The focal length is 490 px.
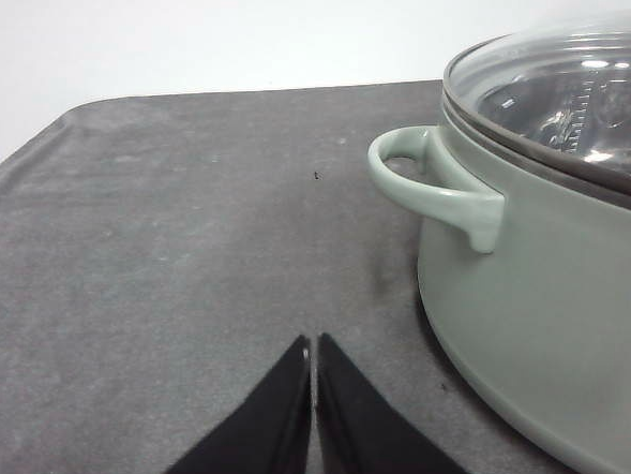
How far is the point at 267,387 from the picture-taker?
98 millimetres

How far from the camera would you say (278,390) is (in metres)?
0.097

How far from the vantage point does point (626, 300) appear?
150mm

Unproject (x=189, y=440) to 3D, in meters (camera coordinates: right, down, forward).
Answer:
(-0.062, 0.100, 0.244)

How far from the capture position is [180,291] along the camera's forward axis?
13.44 inches

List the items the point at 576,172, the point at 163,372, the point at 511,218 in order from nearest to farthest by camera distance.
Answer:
the point at 576,172 → the point at 511,218 → the point at 163,372

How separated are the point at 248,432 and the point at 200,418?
189 millimetres

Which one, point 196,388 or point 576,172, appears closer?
point 576,172

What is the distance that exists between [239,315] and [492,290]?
0.174 meters

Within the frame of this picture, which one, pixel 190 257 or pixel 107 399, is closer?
pixel 107 399

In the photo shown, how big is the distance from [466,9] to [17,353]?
0.666 metres

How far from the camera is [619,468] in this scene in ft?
0.576

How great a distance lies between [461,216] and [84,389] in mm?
225

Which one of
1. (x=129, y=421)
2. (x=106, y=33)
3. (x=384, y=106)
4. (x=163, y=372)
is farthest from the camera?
(x=106, y=33)

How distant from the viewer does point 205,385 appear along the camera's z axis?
272 millimetres

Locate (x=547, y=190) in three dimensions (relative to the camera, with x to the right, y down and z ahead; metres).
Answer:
(0.076, -0.015, 0.159)

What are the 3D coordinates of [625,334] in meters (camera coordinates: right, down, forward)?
(0.098, 0.031, 0.154)

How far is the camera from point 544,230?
164mm

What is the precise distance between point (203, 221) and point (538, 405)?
11.85 inches

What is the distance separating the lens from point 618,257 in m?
0.147

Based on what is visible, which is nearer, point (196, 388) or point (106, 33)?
point (196, 388)

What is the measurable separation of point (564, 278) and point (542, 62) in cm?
17.6

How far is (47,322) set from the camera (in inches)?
12.70
